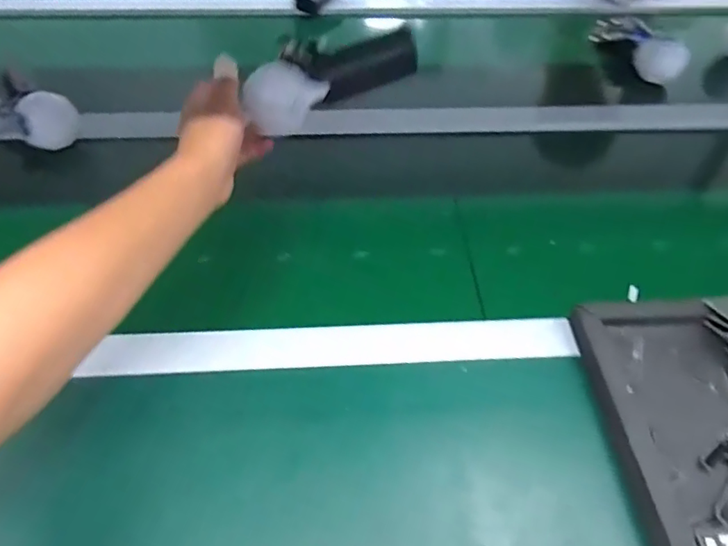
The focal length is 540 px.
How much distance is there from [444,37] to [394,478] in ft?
3.892

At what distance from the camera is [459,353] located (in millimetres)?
465

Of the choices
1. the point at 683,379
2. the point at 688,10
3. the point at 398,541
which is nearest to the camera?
the point at 398,541

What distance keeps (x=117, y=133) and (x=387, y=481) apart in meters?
0.542

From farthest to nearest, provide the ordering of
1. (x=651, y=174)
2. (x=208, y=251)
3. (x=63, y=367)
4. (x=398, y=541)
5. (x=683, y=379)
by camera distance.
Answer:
(x=651, y=174) → (x=208, y=251) → (x=683, y=379) → (x=398, y=541) → (x=63, y=367)

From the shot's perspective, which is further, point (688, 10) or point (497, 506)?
point (688, 10)

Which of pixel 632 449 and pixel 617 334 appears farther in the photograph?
pixel 617 334

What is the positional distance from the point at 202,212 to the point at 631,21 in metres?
0.724

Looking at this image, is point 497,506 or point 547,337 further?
point 547,337

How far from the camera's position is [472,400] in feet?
1.451

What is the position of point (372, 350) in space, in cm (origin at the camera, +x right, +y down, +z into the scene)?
(0.7, 6.7, 46.6)

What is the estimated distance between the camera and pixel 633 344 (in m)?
0.463

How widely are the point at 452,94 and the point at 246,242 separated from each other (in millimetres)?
1031

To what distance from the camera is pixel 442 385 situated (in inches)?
17.67

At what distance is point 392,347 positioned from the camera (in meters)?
0.468

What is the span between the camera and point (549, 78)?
129.8 cm

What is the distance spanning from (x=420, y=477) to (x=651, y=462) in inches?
6.55

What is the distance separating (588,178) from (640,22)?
54.3 cm

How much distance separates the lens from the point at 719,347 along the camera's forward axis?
46.4 centimetres

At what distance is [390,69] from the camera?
0.533 m

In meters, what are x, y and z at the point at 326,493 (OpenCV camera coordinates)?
(-0.028, 0.163, 0.398)

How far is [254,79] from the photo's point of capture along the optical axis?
0.510 metres

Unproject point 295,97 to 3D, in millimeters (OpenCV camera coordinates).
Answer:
(-65, -166, 512)
